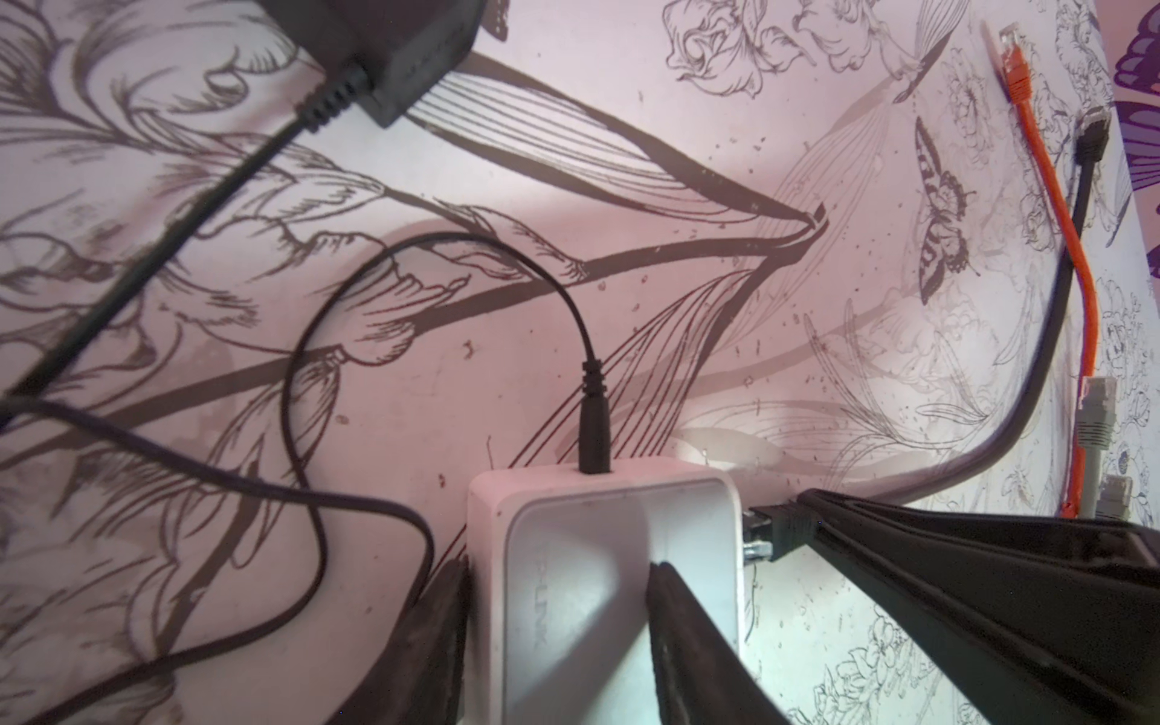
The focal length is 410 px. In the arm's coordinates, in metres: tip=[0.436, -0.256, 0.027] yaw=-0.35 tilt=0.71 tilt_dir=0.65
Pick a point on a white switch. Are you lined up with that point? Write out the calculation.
White switch: at (565, 565)
Where the gripper would land, going straight down: (553, 589)
Gap right in the picture: about -0.002 m
Gap up in the picture: about 0.009 m
Picture right, in the arm's axes = (cos(yaw), sin(yaw)) = (cos(-0.35), sin(-0.35)) = (0.939, -0.343)
Picture up, in the arm's axes = (-sin(yaw), cos(yaw)) = (0.343, 0.939)
Move = gap right * picture right + gap up * picture up = -0.002 * (0.939, -0.343) + 0.009 * (0.343, 0.939) = (0.001, 0.009) m
Goal = tip + move = (0.436, -0.256) + (0.001, 0.009) = (0.437, -0.247) m
Distance to move = sqrt(0.001^2 + 0.009^2) = 0.009 m
Lined up (within 0.02 m)? 0.009 < 0.02, so yes
